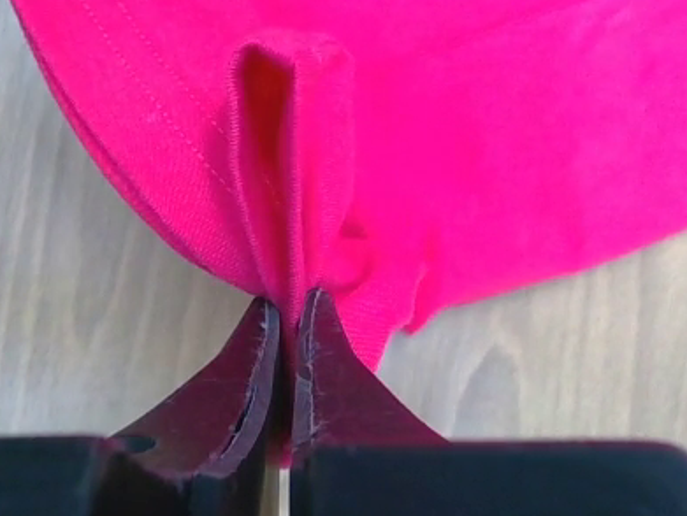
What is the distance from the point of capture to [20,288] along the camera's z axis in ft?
0.744

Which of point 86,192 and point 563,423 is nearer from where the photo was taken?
point 86,192

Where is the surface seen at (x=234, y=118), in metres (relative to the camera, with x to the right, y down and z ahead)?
(-0.023, -0.029, 0.142)

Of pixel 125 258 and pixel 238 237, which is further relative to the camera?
pixel 125 258

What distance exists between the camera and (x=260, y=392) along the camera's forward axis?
0.304 feet

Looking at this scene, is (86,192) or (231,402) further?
(86,192)

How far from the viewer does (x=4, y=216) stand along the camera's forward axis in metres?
0.225

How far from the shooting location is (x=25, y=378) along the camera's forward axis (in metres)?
0.229

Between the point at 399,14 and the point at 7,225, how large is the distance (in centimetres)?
15.2

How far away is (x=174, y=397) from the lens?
91 millimetres

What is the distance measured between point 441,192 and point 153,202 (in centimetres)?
12.8

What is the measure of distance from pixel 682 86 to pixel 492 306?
4.26 inches

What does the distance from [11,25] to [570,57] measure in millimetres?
194

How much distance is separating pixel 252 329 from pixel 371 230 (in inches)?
4.87

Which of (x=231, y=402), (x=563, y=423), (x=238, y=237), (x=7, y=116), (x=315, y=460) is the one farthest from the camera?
(x=563, y=423)

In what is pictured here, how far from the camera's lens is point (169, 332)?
236 mm

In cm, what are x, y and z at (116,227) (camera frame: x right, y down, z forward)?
(-7.6, -1.0, 23.1)

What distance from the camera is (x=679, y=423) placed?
27.0 cm

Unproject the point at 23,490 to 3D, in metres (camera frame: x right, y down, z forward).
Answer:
(-0.015, 0.011, 0.032)

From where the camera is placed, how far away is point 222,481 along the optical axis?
49mm

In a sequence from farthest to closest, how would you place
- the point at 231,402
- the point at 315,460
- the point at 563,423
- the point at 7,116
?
the point at 563,423, the point at 7,116, the point at 231,402, the point at 315,460

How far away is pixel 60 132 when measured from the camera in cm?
22.6
